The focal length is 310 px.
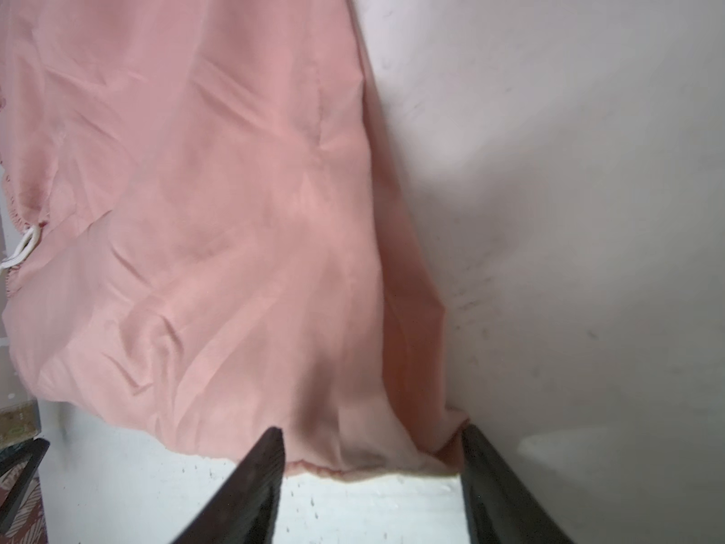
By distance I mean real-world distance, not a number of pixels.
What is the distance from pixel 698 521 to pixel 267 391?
0.406 ft

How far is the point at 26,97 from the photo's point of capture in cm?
27.8

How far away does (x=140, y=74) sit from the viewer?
181 millimetres

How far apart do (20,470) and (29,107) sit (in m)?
0.362

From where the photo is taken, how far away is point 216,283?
12.5 cm

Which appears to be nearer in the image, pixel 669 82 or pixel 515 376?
pixel 669 82

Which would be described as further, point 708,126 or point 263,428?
point 263,428

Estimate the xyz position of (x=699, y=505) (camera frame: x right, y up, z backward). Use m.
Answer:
(0.075, -0.048, -0.065)

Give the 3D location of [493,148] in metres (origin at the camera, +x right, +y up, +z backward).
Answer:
(0.037, 0.032, -0.083)

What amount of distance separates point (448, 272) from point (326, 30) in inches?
3.44

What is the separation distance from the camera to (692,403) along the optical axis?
65 mm

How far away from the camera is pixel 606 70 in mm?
68

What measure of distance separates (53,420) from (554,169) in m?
0.623

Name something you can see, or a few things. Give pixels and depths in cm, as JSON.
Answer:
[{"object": "pink shorts", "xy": [198, 236], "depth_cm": 12.6}]

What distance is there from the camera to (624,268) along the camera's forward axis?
70mm

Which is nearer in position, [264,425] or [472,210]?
[472,210]

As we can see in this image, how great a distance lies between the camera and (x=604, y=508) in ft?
0.249

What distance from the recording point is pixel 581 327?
7.6 cm
